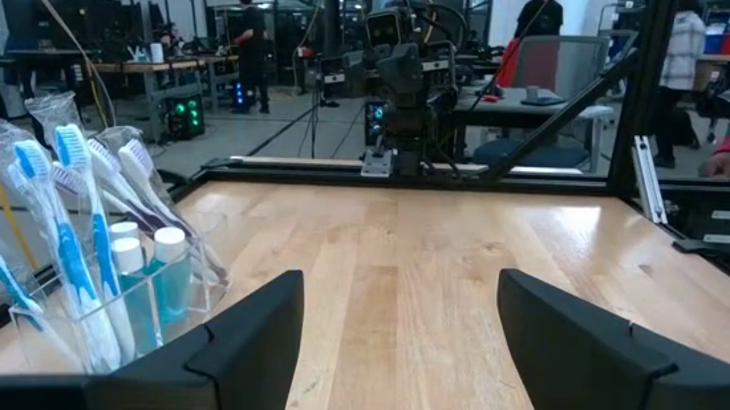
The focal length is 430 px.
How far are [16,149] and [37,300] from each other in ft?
0.35

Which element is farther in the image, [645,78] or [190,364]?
[645,78]

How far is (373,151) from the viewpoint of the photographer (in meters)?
0.86

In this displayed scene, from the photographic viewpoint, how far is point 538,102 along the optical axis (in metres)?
1.34

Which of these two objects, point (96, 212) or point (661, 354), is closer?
point (661, 354)

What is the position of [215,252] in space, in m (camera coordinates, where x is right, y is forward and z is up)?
(-0.177, 0.506, -0.057)

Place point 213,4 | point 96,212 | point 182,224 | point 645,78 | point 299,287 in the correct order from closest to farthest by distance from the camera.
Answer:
point 299,287 → point 96,212 → point 182,224 → point 645,78 → point 213,4

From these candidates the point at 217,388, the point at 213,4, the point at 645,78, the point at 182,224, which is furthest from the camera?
the point at 213,4

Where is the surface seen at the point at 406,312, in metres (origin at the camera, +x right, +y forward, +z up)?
(0.039, 0.405, -0.101)

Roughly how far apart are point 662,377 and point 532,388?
0.116ft

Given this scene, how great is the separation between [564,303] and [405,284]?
37.7cm

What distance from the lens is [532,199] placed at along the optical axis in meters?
0.69

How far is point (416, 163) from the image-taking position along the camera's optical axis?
74.9 centimetres

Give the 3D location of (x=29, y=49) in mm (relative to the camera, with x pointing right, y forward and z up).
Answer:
(-2846, 3582, 1317)

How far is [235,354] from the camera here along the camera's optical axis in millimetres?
64

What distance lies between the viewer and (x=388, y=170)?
76.6 cm

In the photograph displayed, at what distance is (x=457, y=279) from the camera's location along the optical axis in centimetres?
46.4

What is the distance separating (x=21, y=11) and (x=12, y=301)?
448.3cm

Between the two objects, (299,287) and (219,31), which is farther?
(219,31)

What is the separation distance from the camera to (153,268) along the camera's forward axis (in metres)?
0.34

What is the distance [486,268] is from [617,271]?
0.15m

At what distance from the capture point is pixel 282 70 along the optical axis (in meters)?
5.29

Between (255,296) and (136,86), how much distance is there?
5.08m
